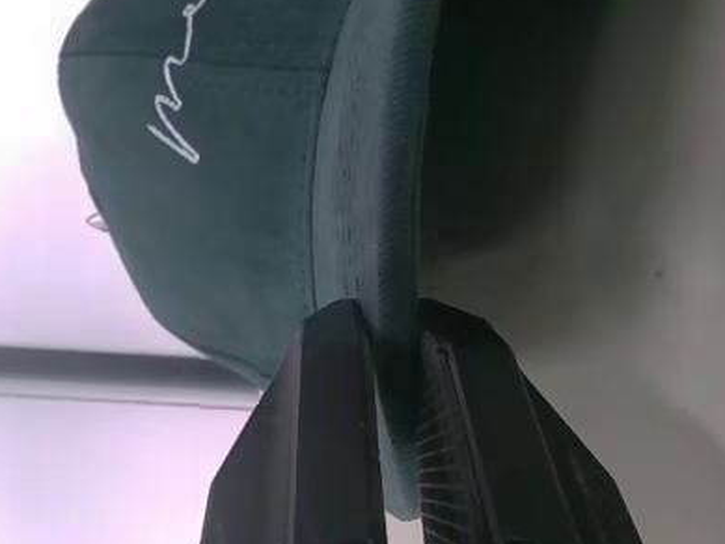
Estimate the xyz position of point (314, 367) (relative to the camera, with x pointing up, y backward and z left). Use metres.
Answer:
(-0.010, -0.076, 0.005)

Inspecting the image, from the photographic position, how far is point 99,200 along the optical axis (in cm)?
21.0

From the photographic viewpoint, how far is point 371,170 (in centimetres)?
8.9

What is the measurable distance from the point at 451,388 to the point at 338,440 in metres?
0.01

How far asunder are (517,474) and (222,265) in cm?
12.4

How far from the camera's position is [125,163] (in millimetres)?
189

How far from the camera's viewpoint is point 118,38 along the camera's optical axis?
7.31 inches

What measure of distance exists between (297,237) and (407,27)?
0.257 ft

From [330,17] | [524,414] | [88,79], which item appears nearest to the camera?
[524,414]

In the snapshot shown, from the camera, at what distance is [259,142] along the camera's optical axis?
15.6 cm

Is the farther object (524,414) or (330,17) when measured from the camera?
(330,17)

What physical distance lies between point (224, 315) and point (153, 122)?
0.05 meters

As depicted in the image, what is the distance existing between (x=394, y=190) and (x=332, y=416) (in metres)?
0.03

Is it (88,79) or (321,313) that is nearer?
(321,313)

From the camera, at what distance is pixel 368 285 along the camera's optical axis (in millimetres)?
91

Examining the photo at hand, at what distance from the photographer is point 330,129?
0.14 metres

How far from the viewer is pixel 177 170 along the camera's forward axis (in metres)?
0.17

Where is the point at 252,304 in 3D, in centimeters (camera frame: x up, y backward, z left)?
(-0.8, -17.8, 2.7)

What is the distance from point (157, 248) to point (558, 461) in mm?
148

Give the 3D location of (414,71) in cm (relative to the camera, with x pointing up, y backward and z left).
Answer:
(2.3, -8.3, -0.6)

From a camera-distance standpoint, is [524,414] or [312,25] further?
[312,25]

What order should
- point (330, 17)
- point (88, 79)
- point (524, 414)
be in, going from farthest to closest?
point (88, 79) > point (330, 17) > point (524, 414)

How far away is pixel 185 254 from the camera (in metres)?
0.19
